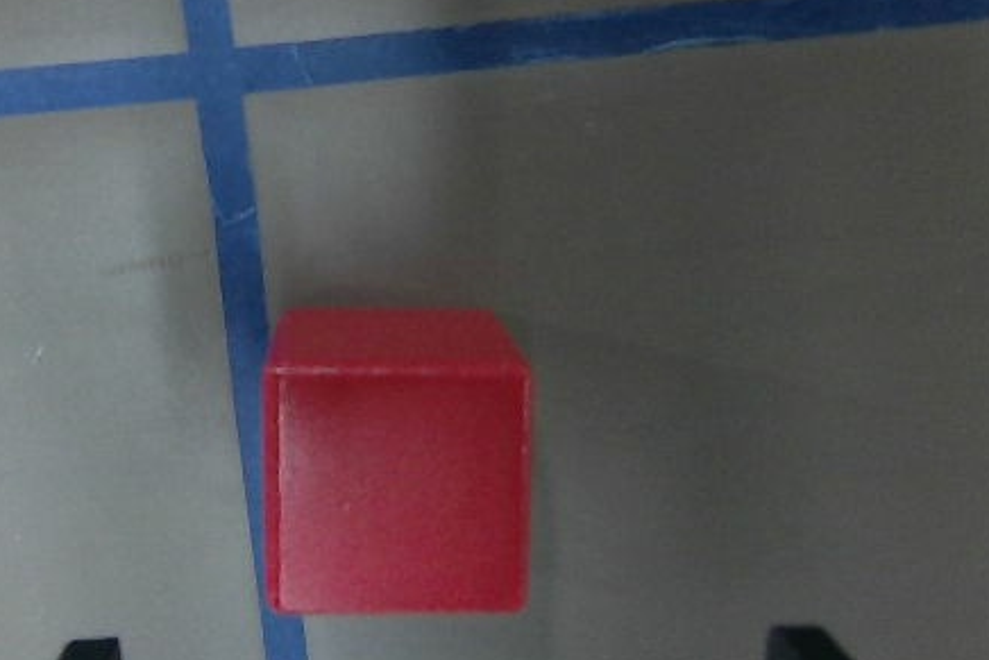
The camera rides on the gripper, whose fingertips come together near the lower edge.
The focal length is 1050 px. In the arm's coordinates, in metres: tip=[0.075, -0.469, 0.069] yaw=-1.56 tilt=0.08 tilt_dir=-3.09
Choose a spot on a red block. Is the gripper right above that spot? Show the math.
Red block: pixel (395, 461)
Where the gripper would land: (426, 588)
Error right in the picture ~ -0.005 m
Error up in the picture ~ 0.023 m
Picture right, in the arm's axes = (cos(yaw), sin(yaw)) = (cos(-1.56), sin(-1.56)) = (0.011, -1.000)
Picture up, in the arm's axes = (-sin(yaw), cos(yaw)) = (1.000, 0.011)
Move = error right * picture right + error up * picture up = -0.005 * (0.011, -1.000) + 0.023 * (1.000, 0.011) = (0.023, 0.005) m
New position = tip + move = (0.075, -0.469) + (0.023, 0.005) = (0.098, -0.464) m
Length of the move = sqrt(0.023**2 + 0.005**2) = 0.024 m
Lined up (within 0.02 m)? 0.024 >= 0.02, so no
